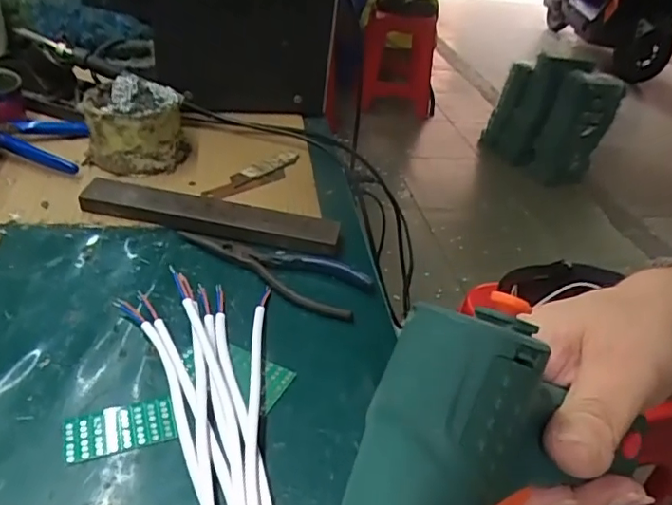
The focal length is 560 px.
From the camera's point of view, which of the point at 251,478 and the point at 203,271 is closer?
the point at 251,478

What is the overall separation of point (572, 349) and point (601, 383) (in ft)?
0.065

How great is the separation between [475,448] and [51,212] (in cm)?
41.3

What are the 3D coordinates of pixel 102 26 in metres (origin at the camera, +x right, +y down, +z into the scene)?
(-0.314, -0.304, 0.749)

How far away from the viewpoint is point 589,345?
0.203 m

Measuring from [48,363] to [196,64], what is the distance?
0.507m

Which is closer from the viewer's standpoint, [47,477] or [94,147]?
[47,477]

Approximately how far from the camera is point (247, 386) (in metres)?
0.331

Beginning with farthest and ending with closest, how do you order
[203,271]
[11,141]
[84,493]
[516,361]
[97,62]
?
[97,62] → [11,141] → [203,271] → [84,493] → [516,361]

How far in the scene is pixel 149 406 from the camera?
1.038 ft

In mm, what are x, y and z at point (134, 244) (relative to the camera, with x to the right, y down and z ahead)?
(-160, -6, 443)

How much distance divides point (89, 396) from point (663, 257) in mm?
2055

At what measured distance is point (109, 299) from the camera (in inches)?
15.31

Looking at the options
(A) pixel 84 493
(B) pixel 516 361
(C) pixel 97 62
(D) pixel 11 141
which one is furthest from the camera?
(C) pixel 97 62

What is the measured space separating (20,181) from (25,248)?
9.2 centimetres

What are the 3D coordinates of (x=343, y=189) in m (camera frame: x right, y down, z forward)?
(0.007, -0.060, 0.533)

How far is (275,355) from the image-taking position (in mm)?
356

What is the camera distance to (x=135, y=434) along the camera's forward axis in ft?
0.995

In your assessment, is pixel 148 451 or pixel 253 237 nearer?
pixel 148 451

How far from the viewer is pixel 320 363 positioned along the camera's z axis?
0.356m

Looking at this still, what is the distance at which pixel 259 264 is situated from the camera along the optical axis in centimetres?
42.3

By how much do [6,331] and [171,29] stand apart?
0.472 meters

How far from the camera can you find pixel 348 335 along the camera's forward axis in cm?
37.9
